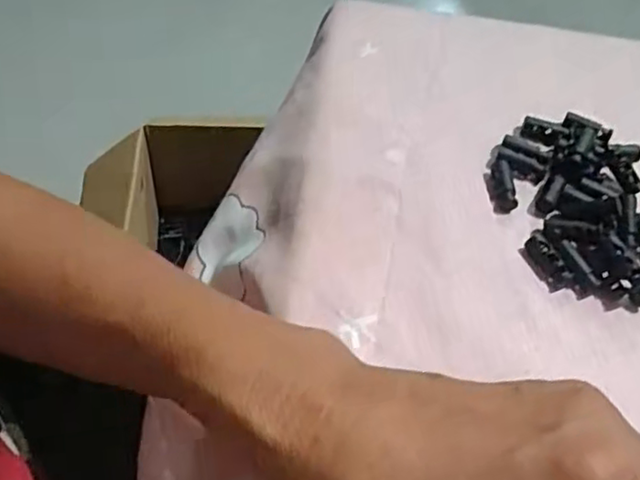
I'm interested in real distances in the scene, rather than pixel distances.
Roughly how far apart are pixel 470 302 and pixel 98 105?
0.889m

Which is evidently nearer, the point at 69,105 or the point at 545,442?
the point at 545,442

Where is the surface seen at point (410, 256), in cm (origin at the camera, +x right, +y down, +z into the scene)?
(4.0, 0.7, 27.8)

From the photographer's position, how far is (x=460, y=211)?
292mm

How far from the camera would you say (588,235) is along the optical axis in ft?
0.902

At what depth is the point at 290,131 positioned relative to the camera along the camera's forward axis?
1.073 feet

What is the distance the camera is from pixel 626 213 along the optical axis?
281mm

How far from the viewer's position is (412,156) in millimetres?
306

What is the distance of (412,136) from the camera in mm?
311

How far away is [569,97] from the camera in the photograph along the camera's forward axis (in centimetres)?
32.8

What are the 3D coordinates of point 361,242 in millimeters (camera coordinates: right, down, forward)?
(18, 1, 276)

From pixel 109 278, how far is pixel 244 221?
9.5cm

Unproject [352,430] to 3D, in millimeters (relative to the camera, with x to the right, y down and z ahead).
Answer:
(9, 51, 172)

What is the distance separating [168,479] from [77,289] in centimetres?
9.3

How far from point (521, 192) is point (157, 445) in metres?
0.199

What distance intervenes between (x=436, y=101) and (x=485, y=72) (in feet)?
0.105

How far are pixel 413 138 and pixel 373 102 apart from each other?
0.030 meters

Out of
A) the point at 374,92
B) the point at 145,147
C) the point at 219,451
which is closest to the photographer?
the point at 219,451

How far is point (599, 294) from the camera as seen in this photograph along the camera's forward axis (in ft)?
0.881

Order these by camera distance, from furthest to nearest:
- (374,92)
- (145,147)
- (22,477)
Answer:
(145,147)
(374,92)
(22,477)

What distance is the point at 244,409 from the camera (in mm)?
181

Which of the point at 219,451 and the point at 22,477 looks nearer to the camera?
the point at 22,477

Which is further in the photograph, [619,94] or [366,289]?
[619,94]
